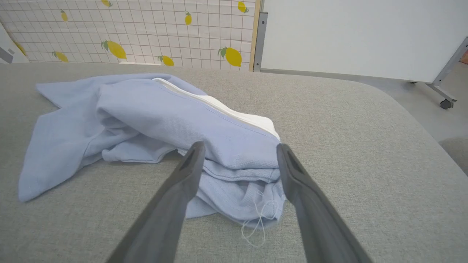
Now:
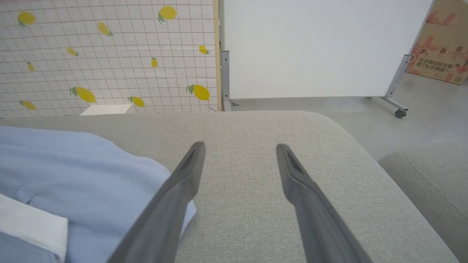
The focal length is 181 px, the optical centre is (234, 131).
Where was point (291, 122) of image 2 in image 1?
[345, 89]
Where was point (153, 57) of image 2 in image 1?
[188, 13]
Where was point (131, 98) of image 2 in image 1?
[161, 57]
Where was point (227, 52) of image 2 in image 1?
[266, 13]
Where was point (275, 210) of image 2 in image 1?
[337, 174]
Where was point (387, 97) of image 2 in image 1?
[434, 84]
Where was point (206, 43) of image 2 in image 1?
[246, 0]
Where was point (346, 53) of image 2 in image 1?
[400, 28]
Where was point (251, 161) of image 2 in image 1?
[305, 123]
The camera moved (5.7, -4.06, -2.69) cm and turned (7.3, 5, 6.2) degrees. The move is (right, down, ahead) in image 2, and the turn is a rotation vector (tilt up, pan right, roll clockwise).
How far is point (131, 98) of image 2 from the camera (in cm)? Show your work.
Same point in image 1: (161, 57)
Lens distortion: small
Without the rotation = (161, 57) rotated by (-7.3, -5, -6.2) degrees = (139, 89)
Disparity in y = 89 - 98 = -9 px, too small to triangulate
Estimated depth: about 93.9 cm
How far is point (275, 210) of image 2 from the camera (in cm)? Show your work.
Same point in image 1: (337, 174)
Lens distortion: small
Without the rotation = (337, 174) rotated by (-7.3, -5, -6.2) degrees = (325, 186)
Disparity in x = 325 - 275 = 50 px
Pixels from centre = 325 - 234 = 91 px
Depth = (focal length * move right - pixels from centre * move ahead) / disparity = (181 * 5.7 - 91 * (-2.69)) / 50 = (1031.7 - (-244.79)) / 50 = 1276.49 / 50 = 25.5 cm
